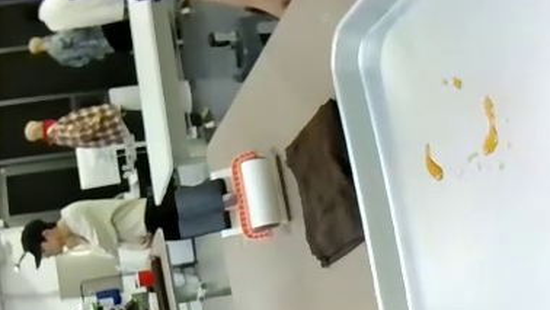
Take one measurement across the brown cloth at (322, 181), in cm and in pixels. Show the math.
True size ≈ 17.2 cm
Edge pixels: (309, 123), (339, 257)
Size in the image = √((339 - 309)² + (257 - 123)²) = 137 px
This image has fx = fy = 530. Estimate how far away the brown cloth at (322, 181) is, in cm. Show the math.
Depth = focal length · true size / size in the image = 530 · 17.2 / 137 = 66.5 cm
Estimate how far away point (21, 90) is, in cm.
568.2
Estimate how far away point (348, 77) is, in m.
0.535
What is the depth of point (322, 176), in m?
0.651
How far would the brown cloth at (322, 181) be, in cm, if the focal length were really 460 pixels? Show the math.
Depth = focal length · true size / size in the image = 460 · 17.2 / 137 = 57.8 cm
